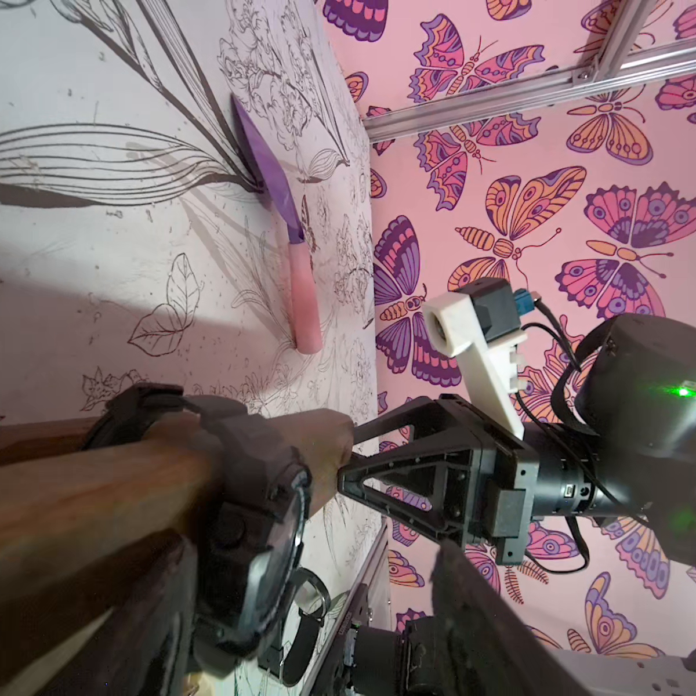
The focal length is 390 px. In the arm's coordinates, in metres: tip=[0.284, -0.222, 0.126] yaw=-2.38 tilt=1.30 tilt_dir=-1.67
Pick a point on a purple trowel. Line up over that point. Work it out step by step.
Purple trowel: pixel (279, 199)
Spot straight below the gripper: (277, 557)
Gap right in the image ~ 0.150 m
Gap up in the image ~ 0.194 m
Image right, in the arm's axes = (cos(yaw), sin(yaw)) = (cos(-2.38), sin(-2.38)) = (-0.724, -0.690)
Image up, in the arm's axes = (-sin(yaw), cos(yaw)) = (0.690, -0.724)
Move = gap right * image right + gap up * image up = 0.150 * (-0.724, -0.690) + 0.194 * (0.690, -0.724) = (0.025, -0.244) m
Goal = tip + move = (0.284, -0.222) + (0.025, -0.244) = (0.309, -0.466) m
Length of the move = sqrt(0.025**2 + (-0.244)**2) = 0.245 m
Lined up already (within 0.02 m)? 0.245 >= 0.02, so no
